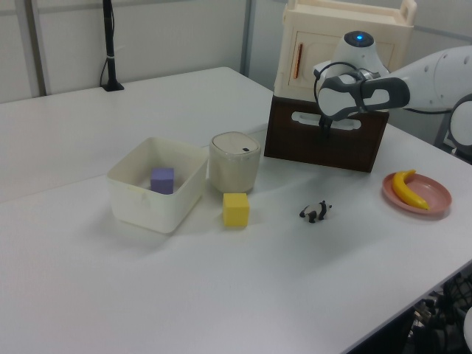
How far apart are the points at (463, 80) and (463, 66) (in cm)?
2.3
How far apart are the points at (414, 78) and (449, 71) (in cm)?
7.2
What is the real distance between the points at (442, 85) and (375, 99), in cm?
14.3
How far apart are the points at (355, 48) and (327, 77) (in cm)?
13.4
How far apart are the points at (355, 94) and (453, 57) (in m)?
0.21
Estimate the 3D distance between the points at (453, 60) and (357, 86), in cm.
20.4
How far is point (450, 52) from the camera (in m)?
0.79
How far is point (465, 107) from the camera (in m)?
0.68
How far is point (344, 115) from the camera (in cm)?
100.9
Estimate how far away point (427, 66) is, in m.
0.82
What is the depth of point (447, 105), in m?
0.82
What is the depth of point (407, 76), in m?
0.85
